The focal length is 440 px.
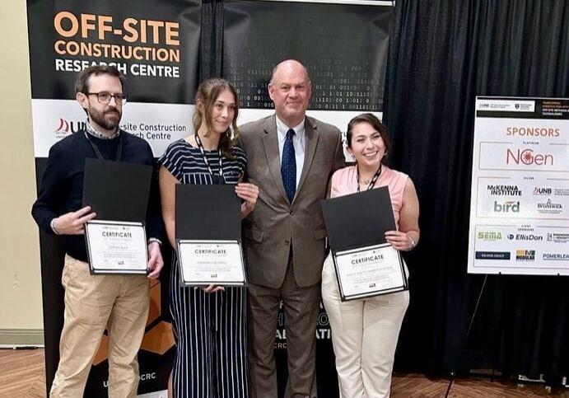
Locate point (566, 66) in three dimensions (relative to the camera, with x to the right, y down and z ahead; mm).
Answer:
(1691, -794, 2648)

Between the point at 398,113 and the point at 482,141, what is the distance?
0.55m

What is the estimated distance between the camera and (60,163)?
1.78 meters

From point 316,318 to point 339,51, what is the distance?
145 centimetres

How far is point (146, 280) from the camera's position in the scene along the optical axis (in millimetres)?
1996

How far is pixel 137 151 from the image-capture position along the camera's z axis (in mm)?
1925

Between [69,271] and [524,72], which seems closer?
[69,271]

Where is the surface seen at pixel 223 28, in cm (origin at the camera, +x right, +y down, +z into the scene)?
(-34, -95, 245)

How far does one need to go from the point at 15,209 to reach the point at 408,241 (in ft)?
8.86

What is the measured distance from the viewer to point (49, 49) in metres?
2.13

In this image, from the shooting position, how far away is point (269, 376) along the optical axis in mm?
2188

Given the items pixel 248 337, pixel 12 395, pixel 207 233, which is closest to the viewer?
pixel 207 233

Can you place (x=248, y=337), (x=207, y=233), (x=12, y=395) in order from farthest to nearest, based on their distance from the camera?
(x=12, y=395) → (x=248, y=337) → (x=207, y=233)

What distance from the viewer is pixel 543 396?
2760mm

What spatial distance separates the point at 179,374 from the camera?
197cm

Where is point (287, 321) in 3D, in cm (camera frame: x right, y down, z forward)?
(2, 60, 217)

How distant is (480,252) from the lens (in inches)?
96.8

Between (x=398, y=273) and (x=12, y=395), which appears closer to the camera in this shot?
(x=398, y=273)

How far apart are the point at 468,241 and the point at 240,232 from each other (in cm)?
140

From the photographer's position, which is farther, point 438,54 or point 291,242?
point 438,54

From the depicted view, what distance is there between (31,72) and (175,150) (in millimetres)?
899

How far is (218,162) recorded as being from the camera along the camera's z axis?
1.89 m

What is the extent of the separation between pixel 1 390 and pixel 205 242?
1.89 metres
